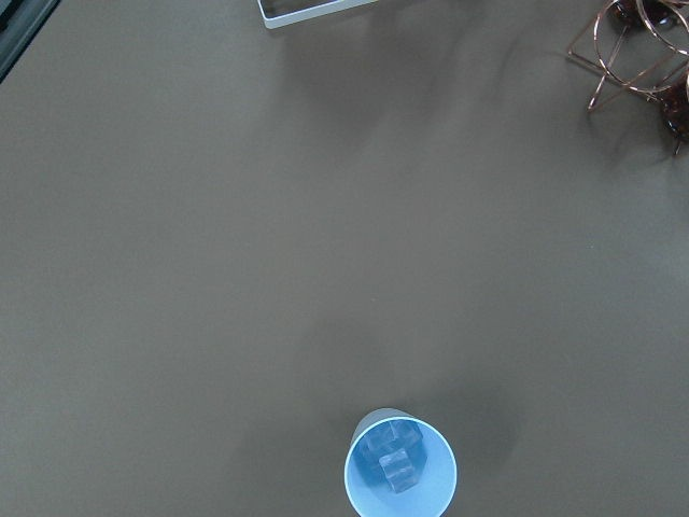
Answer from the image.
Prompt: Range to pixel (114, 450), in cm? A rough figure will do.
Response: about 41 centimeters

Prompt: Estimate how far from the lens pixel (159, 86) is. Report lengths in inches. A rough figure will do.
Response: about 17 inches

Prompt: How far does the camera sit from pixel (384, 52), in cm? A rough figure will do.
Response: about 45 centimeters

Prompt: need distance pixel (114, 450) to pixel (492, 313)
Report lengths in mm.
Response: about 336 millimeters

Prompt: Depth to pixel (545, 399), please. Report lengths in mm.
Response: about 430 millimeters

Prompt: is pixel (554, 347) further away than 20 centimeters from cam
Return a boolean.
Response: true

